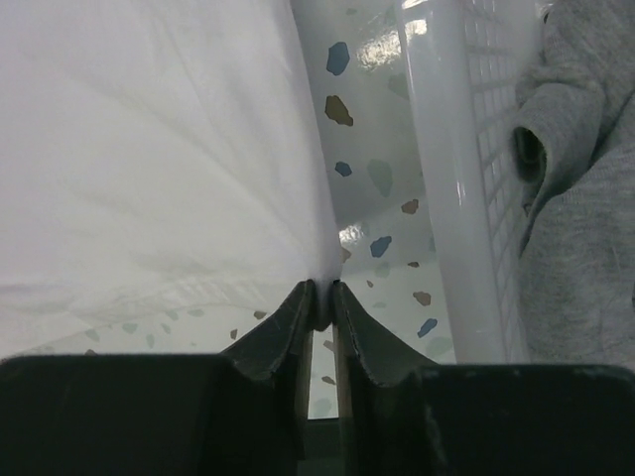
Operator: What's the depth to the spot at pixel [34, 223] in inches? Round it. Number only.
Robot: 12
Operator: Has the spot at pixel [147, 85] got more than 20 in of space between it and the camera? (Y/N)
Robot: N
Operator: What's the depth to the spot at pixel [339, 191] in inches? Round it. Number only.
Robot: 9
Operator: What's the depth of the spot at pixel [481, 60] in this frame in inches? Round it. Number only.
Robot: 4
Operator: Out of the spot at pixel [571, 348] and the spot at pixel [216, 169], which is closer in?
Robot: spot at pixel [571, 348]
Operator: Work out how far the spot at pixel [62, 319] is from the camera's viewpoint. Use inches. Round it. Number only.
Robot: 13
